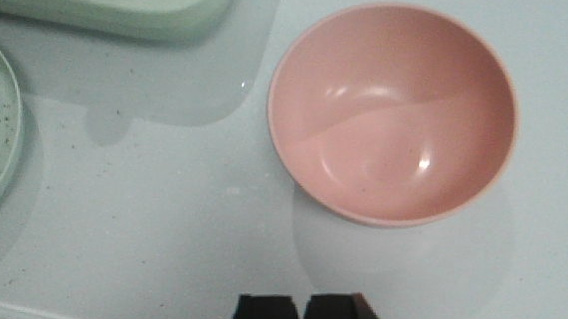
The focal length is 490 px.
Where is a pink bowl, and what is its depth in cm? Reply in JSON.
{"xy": [391, 111], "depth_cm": 31.3}
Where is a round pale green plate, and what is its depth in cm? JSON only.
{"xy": [0, 131], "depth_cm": 32.3}
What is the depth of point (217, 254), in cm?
29.7
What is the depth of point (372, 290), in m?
0.29
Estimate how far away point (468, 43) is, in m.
0.28
